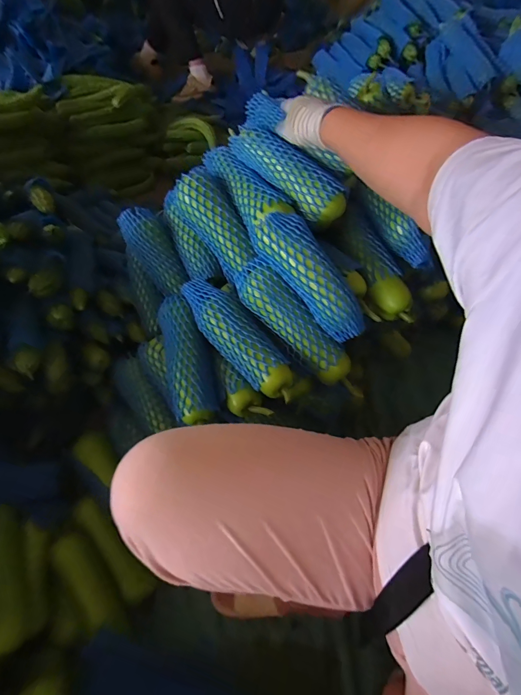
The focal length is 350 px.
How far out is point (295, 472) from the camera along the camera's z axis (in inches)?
16.16

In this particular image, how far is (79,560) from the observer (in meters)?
0.565

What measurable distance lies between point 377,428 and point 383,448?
370mm

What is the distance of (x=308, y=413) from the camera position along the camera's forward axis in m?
0.646

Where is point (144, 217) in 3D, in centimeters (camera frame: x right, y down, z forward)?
(-22.1, -24.8, 66.3)

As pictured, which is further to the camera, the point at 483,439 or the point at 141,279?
the point at 141,279

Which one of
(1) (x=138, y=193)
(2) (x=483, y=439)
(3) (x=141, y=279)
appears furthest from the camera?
(1) (x=138, y=193)

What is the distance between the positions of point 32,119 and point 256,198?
3.095ft

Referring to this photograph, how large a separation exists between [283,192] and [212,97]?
131.8 centimetres

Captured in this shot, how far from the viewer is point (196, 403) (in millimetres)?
533

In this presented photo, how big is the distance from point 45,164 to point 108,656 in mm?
1310

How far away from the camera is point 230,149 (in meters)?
0.638

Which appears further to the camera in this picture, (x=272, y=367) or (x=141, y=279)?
(x=141, y=279)

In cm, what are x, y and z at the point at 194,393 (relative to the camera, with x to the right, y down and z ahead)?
(-10.3, 7.2, 53.9)

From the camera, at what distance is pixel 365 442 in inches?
19.23

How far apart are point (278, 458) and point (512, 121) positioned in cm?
112.2

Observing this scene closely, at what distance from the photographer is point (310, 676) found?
554mm

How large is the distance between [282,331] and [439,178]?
1.030 feet

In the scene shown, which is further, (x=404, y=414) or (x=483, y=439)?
(x=404, y=414)

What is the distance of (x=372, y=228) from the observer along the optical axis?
0.613m

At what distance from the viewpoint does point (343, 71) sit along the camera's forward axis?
1.144m

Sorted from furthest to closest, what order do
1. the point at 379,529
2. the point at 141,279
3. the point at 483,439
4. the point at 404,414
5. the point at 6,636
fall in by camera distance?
the point at 404,414, the point at 141,279, the point at 6,636, the point at 379,529, the point at 483,439

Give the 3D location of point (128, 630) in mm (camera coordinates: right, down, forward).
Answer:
(-203, 436, 535)
